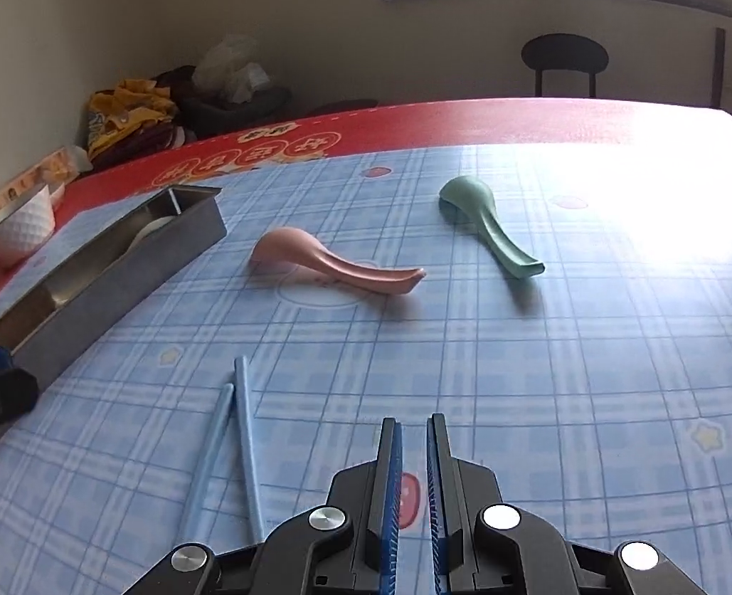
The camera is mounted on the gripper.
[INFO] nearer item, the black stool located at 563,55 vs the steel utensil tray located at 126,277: The steel utensil tray
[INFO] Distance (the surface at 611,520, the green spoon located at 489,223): 20.1 cm
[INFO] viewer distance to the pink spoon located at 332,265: 27.3 cm
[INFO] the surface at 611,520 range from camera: 12.3 cm
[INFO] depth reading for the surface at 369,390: 19.8 cm
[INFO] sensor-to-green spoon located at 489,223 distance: 27.7 cm
